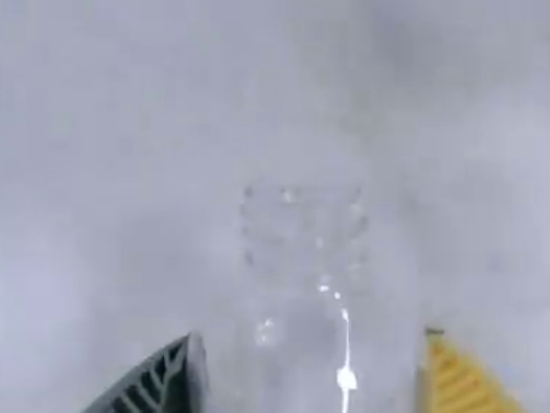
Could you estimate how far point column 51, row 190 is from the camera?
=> 16 centimetres
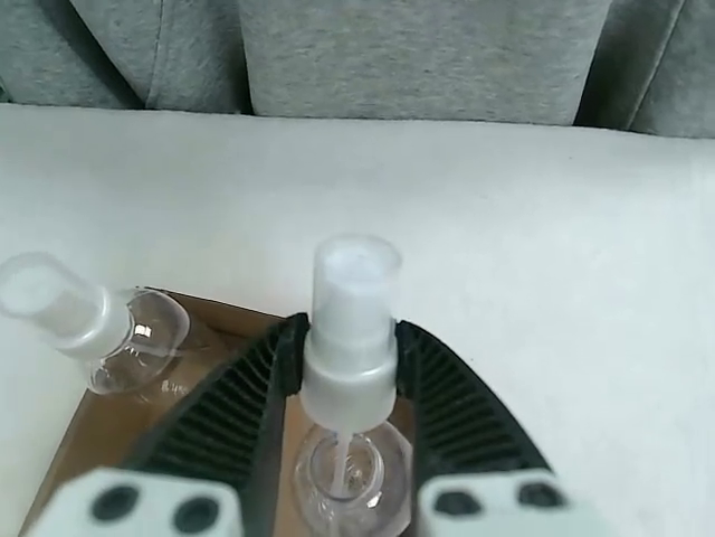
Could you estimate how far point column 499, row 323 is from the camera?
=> 26 centimetres
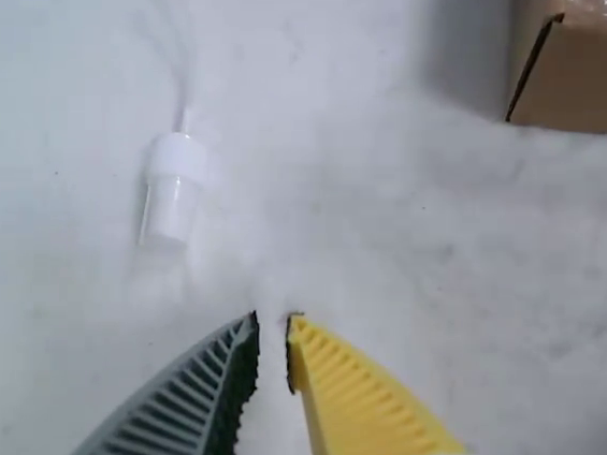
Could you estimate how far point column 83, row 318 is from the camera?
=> 18 centimetres
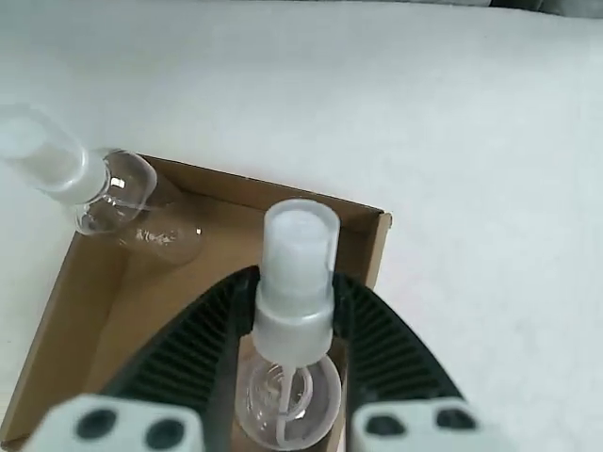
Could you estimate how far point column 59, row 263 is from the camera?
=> 27 centimetres
